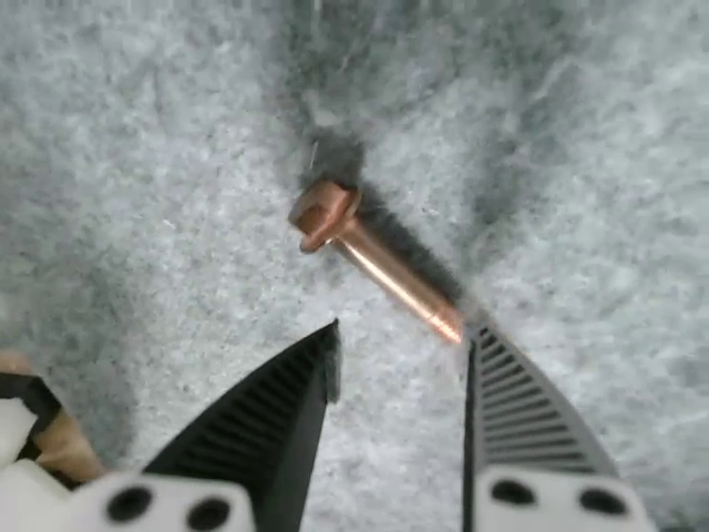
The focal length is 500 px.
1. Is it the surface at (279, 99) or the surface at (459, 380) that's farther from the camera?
The surface at (459, 380).
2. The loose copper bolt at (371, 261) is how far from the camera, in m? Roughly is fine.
Around 0.13 m.
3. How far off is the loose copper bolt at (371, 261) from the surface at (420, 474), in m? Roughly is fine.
Around 0.08 m.
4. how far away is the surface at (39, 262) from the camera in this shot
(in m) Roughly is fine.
Around 0.14 m.
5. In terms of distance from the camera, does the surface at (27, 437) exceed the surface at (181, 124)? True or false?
True.
